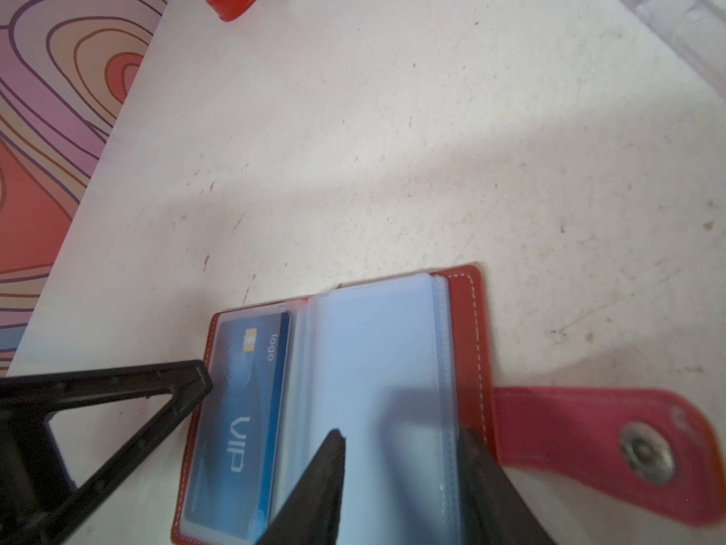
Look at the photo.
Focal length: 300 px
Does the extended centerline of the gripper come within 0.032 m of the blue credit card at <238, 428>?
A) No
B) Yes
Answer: A
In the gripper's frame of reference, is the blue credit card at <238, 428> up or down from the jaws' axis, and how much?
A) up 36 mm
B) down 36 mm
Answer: B
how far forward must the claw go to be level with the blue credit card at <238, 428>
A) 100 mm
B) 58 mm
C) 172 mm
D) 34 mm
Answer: D
